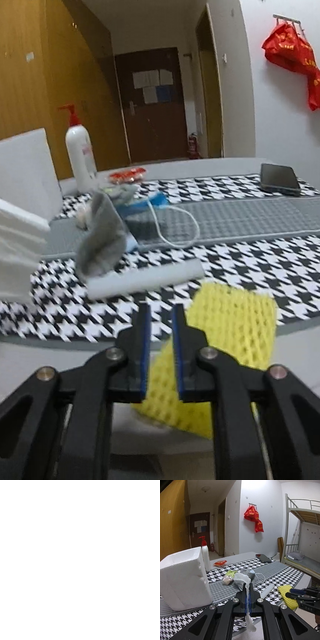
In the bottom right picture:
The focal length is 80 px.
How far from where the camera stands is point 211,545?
3.605 m

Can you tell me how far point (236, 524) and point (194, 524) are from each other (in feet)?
9.151

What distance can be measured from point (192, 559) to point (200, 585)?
0.073 m

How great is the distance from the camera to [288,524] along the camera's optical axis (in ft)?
6.012

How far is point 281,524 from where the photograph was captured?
6.609 ft

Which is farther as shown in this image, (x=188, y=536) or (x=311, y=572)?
(x=188, y=536)

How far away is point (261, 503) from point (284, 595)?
1925 millimetres

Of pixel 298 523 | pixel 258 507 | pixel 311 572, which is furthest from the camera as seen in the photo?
pixel 298 523

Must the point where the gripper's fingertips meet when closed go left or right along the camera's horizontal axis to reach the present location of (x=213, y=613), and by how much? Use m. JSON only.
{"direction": "left", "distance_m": 0.037}

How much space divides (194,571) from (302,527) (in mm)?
2489

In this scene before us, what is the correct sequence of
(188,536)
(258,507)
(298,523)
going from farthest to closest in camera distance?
(188,536) → (298,523) → (258,507)

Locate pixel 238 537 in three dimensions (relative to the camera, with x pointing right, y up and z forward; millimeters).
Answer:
(-44, 455, 1493)

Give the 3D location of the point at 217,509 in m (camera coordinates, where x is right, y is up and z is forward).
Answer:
(-0.952, 2.026, 2.469)

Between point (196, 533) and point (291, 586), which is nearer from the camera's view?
point (291, 586)

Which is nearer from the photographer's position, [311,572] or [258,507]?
[311,572]

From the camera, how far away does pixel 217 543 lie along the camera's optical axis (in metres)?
2.924

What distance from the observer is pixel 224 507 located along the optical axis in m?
2.070

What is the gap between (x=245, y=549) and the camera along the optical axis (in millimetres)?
1622

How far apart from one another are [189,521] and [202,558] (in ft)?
12.701

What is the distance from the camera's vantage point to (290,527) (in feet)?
5.965

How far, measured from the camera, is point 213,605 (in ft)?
0.206

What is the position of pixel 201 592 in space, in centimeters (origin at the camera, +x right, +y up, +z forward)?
(-11.0, -8.7, 18.2)

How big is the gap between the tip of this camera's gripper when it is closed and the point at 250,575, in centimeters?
12.1

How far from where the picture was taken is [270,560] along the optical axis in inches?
20.36

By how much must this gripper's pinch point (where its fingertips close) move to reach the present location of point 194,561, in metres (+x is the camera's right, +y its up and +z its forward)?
(-0.118, 0.044, 0.024)

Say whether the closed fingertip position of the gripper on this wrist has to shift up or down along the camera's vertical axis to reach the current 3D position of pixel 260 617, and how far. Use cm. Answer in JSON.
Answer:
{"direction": "down", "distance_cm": 11.9}

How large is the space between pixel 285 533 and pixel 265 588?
4.418 ft
